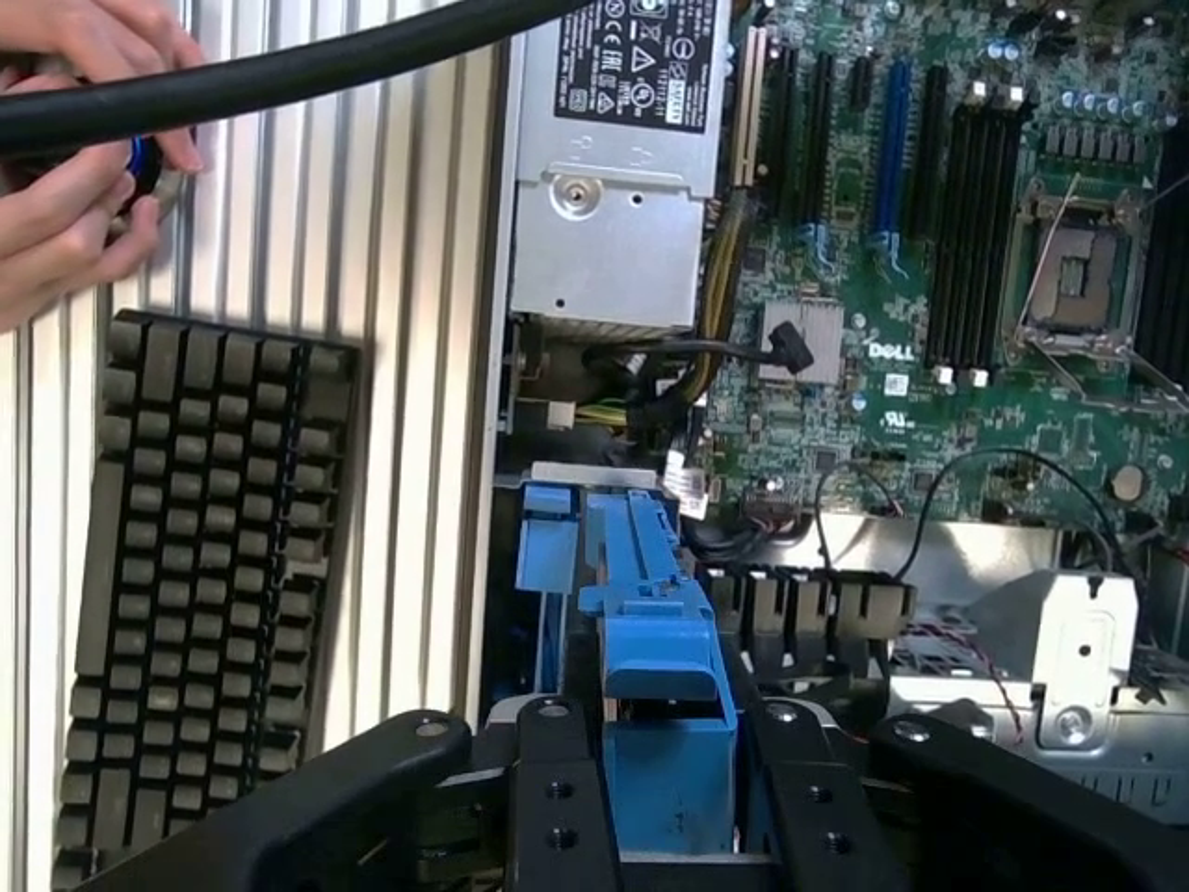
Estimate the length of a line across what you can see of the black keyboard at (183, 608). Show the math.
Real size: about 12.3 cm
Edge pixels: (82, 598), (322, 623)
Size in the image = sqrt((322 - 82)^2 + (623 - 598)^2) = 241 px
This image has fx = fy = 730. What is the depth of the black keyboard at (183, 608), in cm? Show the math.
Depth = focal length * real size / size in the image = 730 * 12.3 / 241 = 37.3 cm
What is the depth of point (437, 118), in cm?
39.7
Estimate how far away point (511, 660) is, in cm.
30.7
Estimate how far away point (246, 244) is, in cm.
39.7
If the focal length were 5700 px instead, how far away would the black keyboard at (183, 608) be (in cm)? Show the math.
Depth = focal length * real size / size in the image = 5700 * 12.3 / 241 = 290.9 cm
